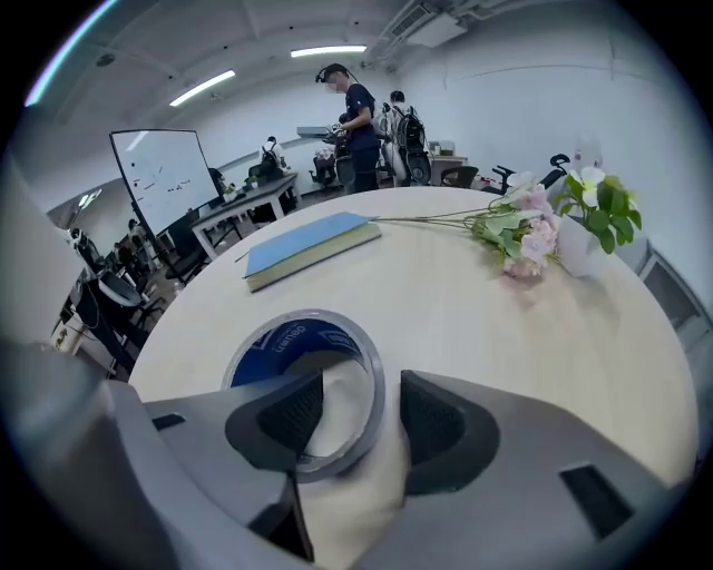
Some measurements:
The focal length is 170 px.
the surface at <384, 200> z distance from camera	40.1 centimetres
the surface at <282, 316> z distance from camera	10.9 centimetres
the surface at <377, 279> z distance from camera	19.2 centimetres
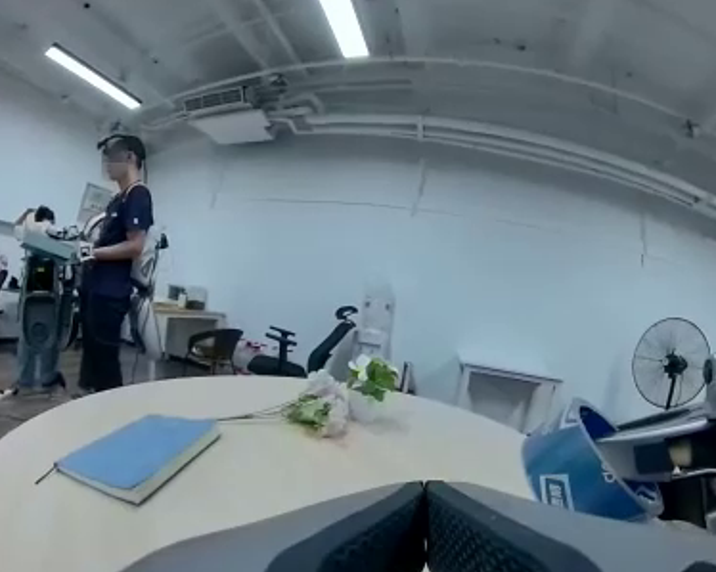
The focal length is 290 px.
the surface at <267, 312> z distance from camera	336.3 centimetres
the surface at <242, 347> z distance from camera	311.9 centimetres
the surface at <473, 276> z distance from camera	275.5 centimetres
